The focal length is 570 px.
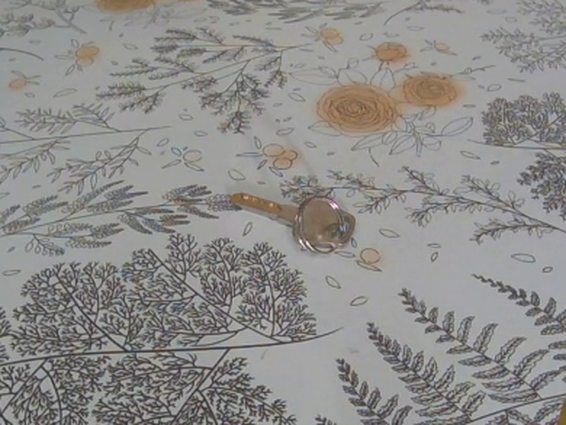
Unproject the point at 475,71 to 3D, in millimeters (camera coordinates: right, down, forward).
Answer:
(103, -76, 307)

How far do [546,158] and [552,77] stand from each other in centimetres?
6.9

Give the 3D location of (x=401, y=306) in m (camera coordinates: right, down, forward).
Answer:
(0.042, 0.034, 0.205)

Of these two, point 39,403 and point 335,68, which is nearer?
point 39,403

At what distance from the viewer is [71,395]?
0.18 meters

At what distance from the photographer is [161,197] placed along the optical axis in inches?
9.51

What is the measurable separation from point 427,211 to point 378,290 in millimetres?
48

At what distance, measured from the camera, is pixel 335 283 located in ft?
0.70

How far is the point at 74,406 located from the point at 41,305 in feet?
0.14

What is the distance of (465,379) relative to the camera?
0.612ft

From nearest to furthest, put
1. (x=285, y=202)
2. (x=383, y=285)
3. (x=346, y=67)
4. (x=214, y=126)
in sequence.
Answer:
(x=383, y=285)
(x=285, y=202)
(x=214, y=126)
(x=346, y=67)

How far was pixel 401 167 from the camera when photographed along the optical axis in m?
0.26

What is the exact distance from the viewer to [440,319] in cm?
20.2

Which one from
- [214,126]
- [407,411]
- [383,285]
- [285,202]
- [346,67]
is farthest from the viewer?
[346,67]

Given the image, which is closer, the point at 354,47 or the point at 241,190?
the point at 241,190

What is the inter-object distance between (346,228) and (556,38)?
198 mm

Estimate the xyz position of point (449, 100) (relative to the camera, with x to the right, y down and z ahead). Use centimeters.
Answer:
(8.4, -5.7, 28.9)

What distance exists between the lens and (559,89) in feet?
0.97

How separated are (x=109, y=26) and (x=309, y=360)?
24.8 centimetres

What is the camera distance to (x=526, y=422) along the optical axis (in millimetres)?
176

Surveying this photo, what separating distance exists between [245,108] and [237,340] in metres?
0.13

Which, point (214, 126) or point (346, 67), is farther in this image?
point (346, 67)

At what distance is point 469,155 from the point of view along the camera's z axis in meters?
0.26
